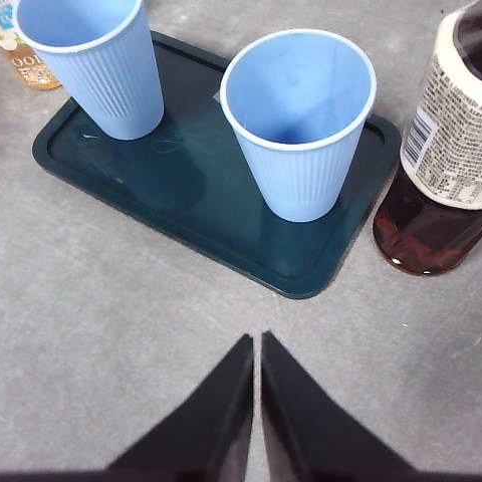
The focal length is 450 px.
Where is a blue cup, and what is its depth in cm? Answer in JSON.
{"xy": [299, 87], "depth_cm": 28.9}
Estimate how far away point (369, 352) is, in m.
0.291
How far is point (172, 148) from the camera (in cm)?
36.5
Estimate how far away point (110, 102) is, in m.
0.324
